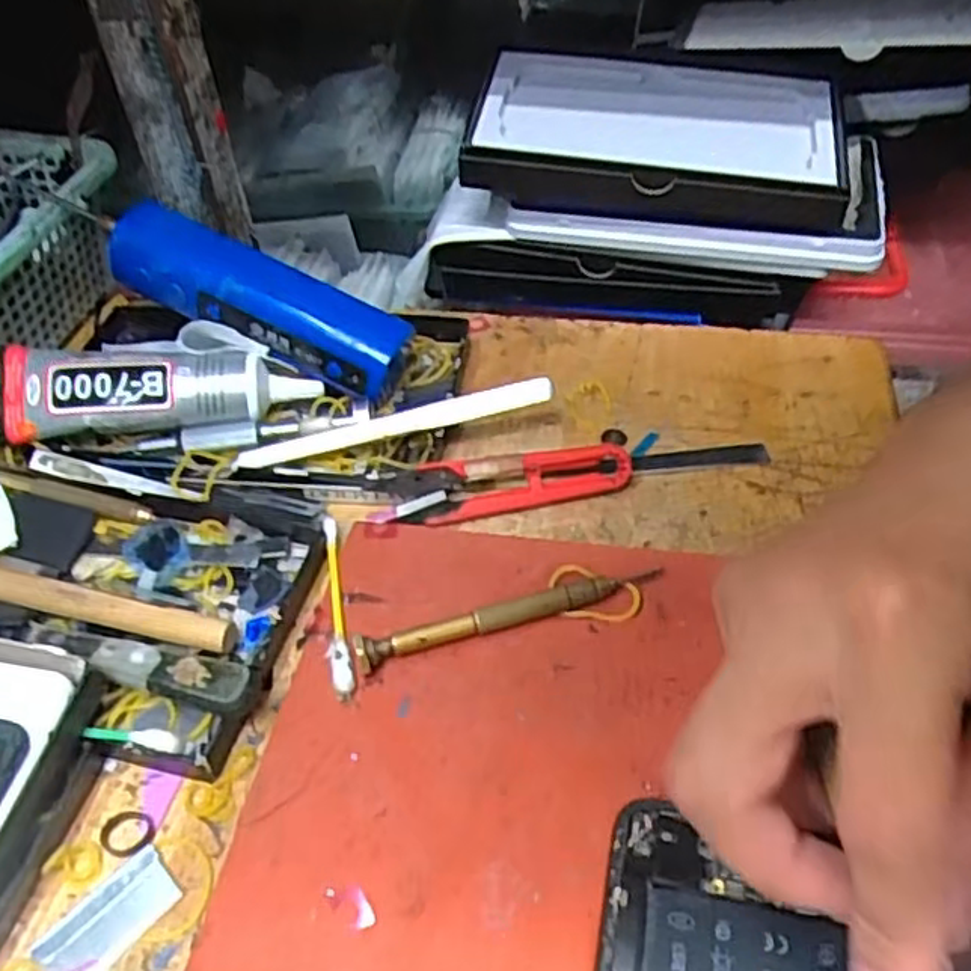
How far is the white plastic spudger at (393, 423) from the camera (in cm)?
35.5
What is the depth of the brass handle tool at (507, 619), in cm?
30.4
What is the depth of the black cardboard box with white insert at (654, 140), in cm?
43.1
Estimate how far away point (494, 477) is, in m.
0.333
